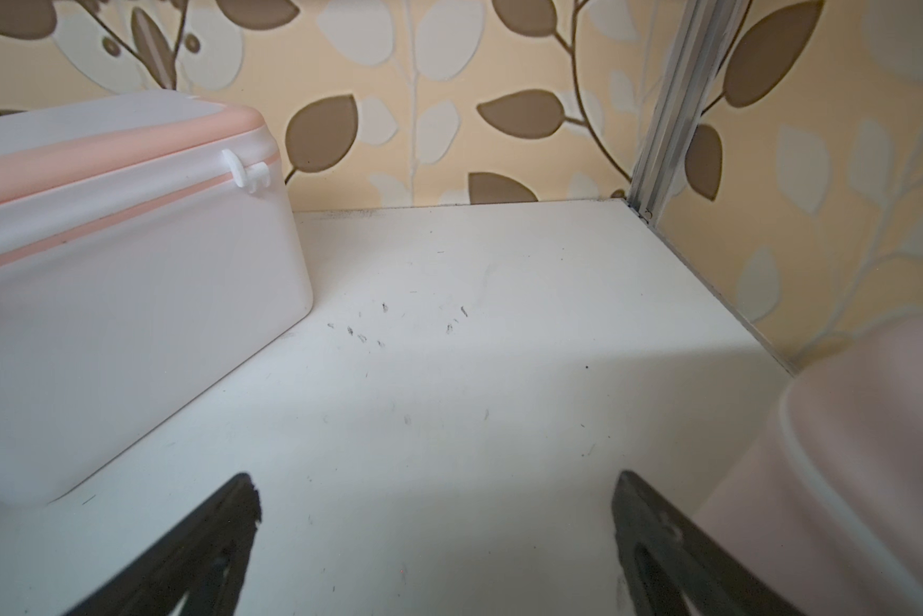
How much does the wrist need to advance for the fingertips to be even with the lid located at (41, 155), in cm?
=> 11.0 cm
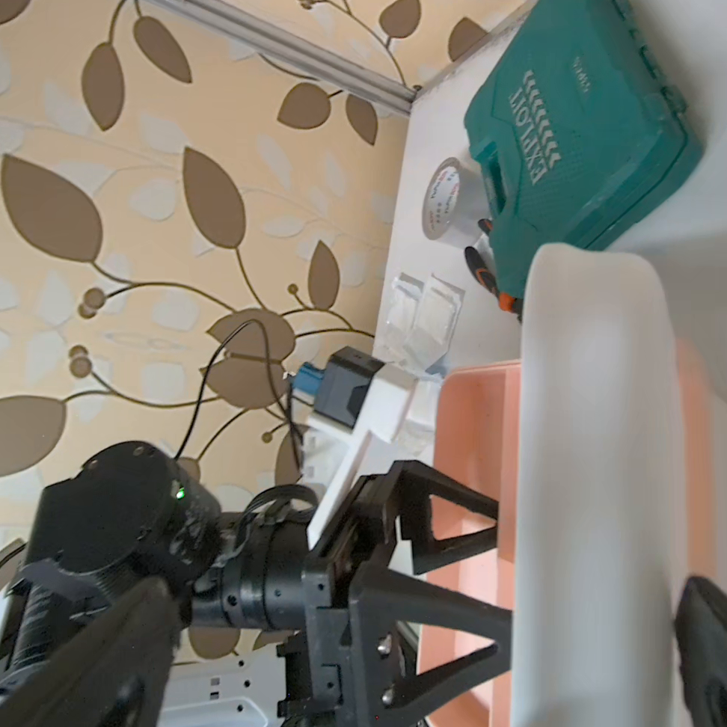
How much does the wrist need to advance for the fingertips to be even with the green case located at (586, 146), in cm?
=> 34.6 cm
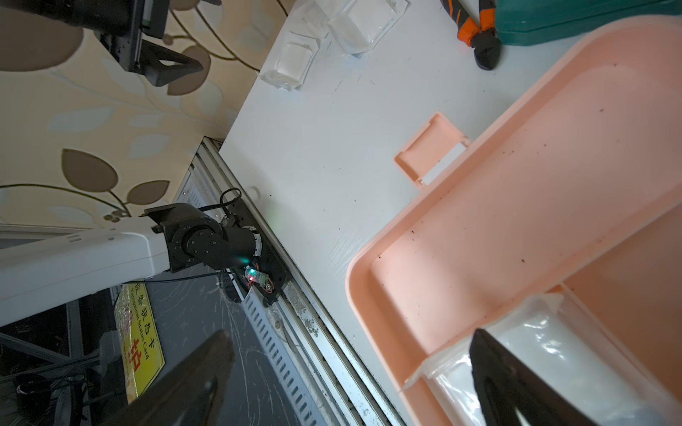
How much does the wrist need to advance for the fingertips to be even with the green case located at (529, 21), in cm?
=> 21.8 cm
